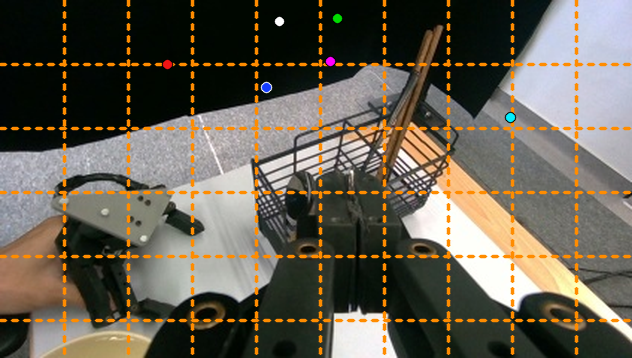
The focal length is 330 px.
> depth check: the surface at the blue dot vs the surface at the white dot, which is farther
surface at the blue dot
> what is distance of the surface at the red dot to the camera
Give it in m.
1.06
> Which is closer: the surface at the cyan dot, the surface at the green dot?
surface at the green dot
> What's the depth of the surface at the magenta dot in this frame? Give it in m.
1.41
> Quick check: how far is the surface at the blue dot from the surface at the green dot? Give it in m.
0.39
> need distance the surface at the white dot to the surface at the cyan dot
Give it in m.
1.30
